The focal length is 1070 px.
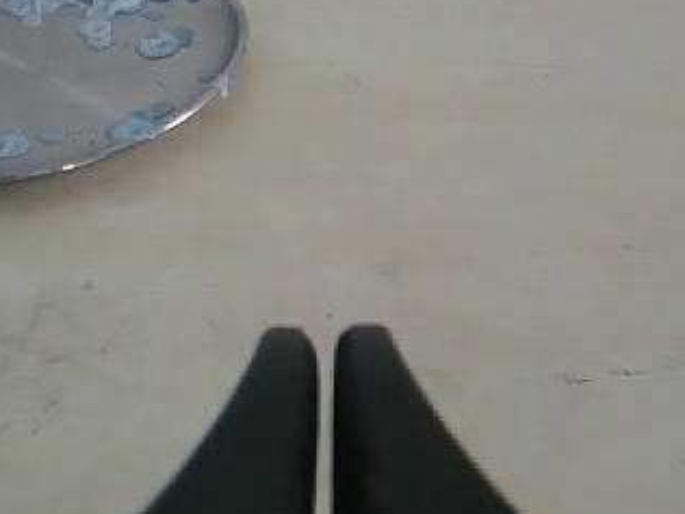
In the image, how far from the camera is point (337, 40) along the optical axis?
1.677 ft

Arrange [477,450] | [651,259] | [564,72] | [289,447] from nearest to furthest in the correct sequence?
1. [289,447]
2. [477,450]
3. [651,259]
4. [564,72]

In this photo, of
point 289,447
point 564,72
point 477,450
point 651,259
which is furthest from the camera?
point 564,72

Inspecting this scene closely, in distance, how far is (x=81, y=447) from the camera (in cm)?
33.8

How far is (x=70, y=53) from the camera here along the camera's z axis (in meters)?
0.511

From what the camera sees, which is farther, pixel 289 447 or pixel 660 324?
pixel 660 324

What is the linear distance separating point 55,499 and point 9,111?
0.212m

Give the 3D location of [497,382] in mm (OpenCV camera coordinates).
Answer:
(49, 39, 346)

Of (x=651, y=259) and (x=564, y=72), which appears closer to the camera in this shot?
(x=651, y=259)

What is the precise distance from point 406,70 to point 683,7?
0.144m

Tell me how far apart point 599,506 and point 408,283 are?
0.104m

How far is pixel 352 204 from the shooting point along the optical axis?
16.40 inches

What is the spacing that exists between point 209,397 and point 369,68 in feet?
0.660

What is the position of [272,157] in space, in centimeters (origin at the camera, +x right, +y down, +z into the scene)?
(-2.9, -4.1, 44.4)

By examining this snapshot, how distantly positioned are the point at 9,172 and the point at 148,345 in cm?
11.7

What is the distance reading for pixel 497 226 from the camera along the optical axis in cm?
40.2

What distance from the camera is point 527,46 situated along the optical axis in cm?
49.7

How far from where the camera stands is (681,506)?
31.0 cm

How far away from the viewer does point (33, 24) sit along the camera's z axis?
0.532m

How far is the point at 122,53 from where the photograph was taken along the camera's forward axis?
0.508 m

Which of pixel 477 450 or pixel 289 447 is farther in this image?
pixel 477 450

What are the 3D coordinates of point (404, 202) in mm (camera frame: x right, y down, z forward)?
(24, -21, 416)

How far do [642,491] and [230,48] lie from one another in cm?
27.2
